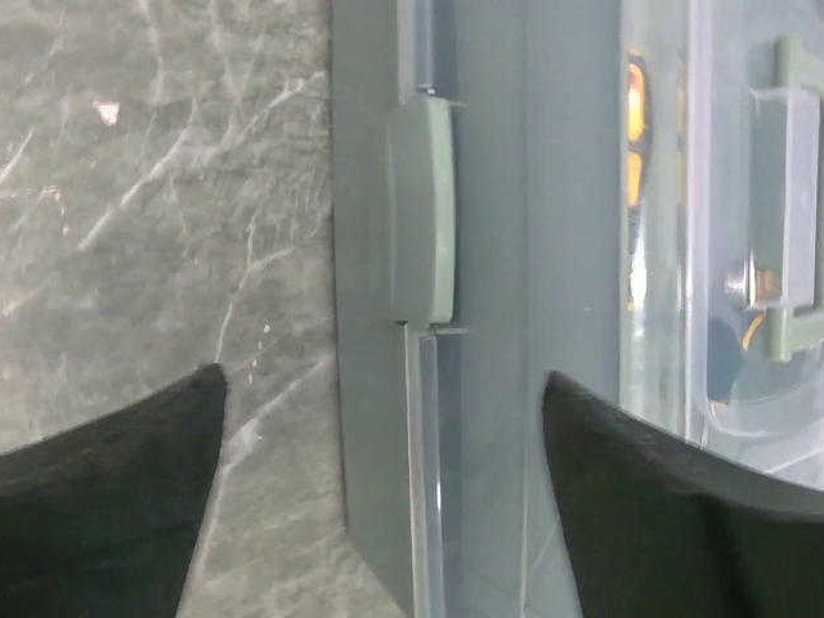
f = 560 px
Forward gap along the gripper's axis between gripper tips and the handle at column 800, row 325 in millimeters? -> Around 54 mm
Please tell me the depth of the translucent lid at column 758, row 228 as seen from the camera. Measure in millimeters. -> Around 199 mm
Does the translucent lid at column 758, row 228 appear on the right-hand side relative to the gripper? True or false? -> True
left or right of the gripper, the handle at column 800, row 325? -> Right
